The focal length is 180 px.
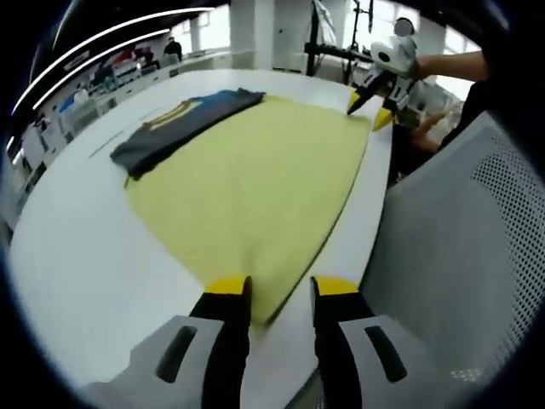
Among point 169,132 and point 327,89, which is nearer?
point 169,132

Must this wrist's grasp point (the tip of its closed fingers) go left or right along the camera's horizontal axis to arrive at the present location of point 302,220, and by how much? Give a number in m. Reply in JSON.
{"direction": "right", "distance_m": 0.023}

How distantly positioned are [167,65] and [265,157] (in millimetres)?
4149

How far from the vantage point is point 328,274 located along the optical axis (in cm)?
13.1

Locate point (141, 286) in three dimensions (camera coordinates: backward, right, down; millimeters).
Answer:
(-110, -121, 76)

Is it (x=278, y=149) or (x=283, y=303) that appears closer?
(x=283, y=303)

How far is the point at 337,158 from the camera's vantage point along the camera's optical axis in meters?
0.226

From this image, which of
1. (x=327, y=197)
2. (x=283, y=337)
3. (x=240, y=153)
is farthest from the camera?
(x=240, y=153)

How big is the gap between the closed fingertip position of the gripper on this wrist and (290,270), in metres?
0.014

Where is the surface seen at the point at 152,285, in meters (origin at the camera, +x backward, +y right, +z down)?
(-0.113, -0.110, 0.073)

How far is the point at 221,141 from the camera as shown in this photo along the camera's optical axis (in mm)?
242

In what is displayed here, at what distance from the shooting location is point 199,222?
15.5cm

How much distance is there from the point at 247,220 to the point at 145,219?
0.115 meters

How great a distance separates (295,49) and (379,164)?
510.8 cm

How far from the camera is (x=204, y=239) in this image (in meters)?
0.145

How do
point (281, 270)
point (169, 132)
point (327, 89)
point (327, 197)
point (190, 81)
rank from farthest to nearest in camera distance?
point (190, 81) > point (327, 89) > point (169, 132) > point (327, 197) > point (281, 270)

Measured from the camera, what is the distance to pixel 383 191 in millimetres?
192

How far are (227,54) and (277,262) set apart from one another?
11.126 ft

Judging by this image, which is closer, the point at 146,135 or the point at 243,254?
the point at 243,254

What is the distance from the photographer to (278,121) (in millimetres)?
287

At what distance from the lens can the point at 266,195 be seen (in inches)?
7.07

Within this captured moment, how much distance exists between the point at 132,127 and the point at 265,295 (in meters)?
0.487

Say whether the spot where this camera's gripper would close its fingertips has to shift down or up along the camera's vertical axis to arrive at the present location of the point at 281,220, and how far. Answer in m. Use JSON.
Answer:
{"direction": "up", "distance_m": 0.032}

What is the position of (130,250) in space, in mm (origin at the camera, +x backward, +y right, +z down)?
(-130, -151, 50)

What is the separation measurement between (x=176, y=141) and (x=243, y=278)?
0.232 m

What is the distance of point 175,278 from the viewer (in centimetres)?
12.1

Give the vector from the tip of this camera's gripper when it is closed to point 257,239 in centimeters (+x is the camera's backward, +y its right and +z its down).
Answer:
(-2.4, -1.6, -1.7)
